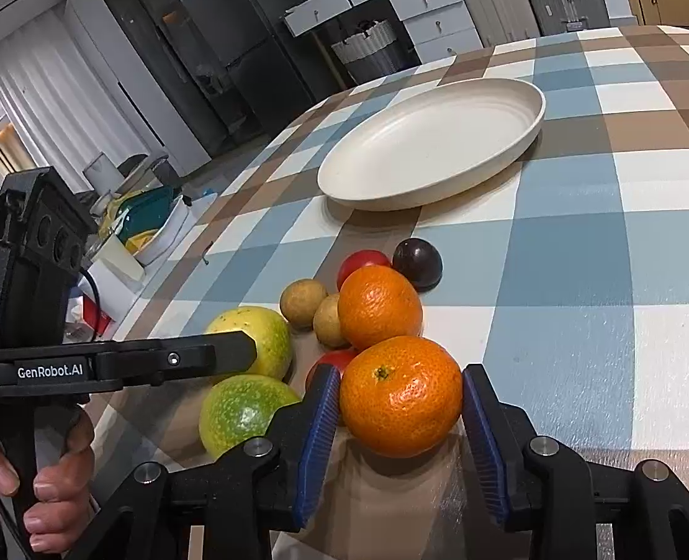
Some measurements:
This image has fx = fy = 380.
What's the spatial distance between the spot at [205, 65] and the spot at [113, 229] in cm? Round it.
203

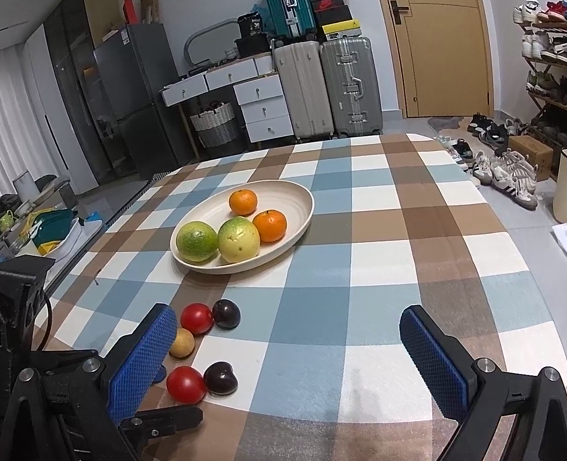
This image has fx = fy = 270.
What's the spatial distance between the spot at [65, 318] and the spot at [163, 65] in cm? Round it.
238

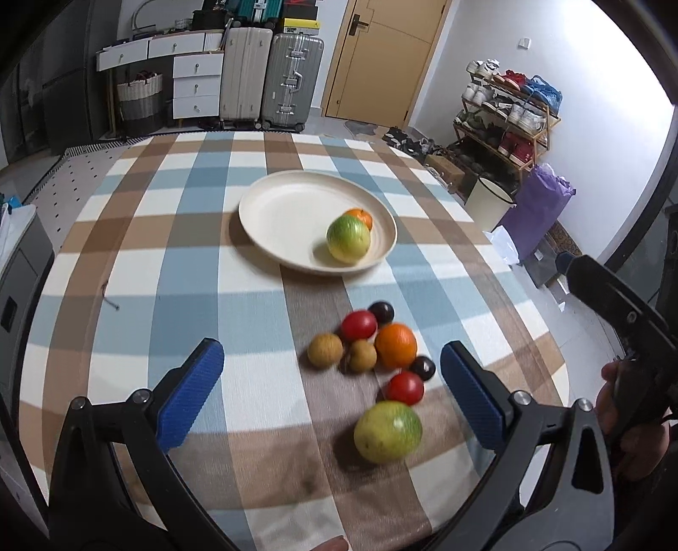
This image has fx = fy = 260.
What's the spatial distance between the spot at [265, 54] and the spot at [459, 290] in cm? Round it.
176

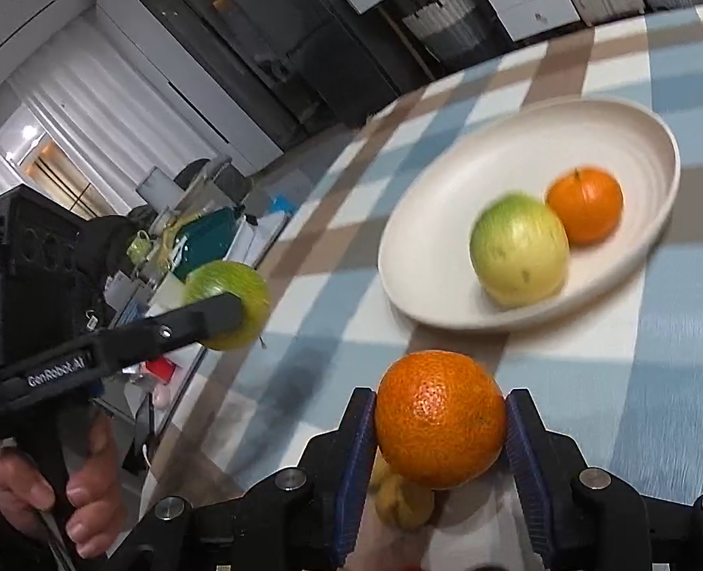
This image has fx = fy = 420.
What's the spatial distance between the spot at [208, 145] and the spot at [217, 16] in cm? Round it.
135

